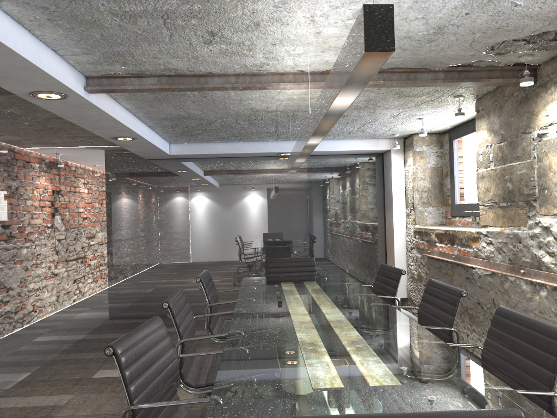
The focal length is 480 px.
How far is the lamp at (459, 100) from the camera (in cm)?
384.9
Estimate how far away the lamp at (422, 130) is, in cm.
472.1
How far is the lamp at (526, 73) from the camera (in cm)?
288.0
